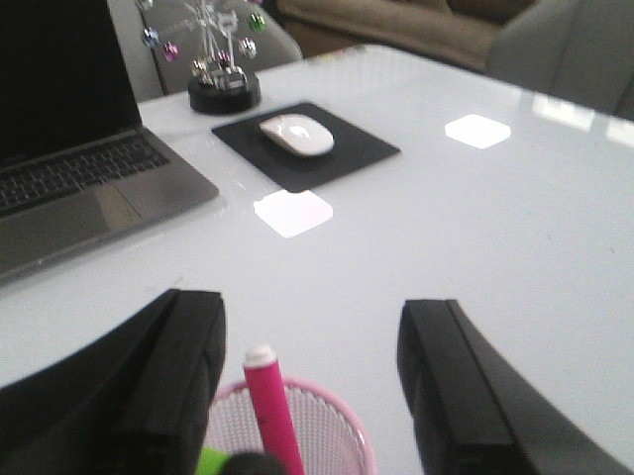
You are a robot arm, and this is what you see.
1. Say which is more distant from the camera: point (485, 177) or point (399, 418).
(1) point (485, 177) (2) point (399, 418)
1
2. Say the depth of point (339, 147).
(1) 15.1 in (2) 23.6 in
2
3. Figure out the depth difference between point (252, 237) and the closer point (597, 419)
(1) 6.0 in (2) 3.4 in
1
